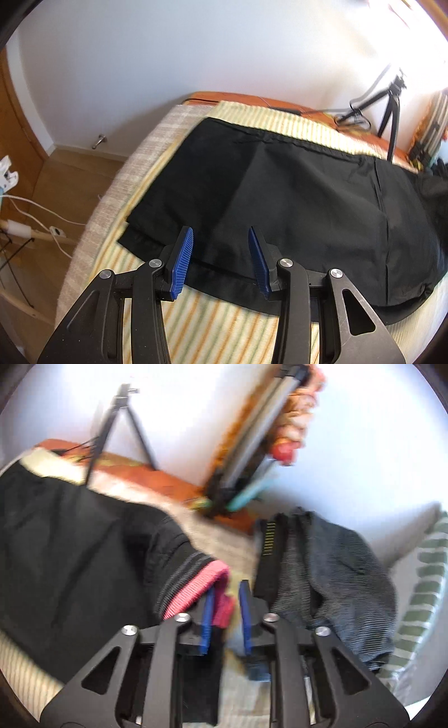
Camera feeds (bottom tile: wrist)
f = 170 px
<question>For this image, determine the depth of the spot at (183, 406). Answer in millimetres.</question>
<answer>It's 244 millimetres away.</answer>
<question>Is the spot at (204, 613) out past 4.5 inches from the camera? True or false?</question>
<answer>false</answer>
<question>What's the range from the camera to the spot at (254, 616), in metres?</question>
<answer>Maybe 0.078 metres.</answer>
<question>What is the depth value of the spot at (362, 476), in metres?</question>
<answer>Somewhere near 0.260 metres.</answer>
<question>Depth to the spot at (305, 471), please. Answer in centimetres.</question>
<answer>Roughly 29.8 centimetres.</answer>
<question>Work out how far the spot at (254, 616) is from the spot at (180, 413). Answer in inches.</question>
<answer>It's about 13.8 inches.</answer>
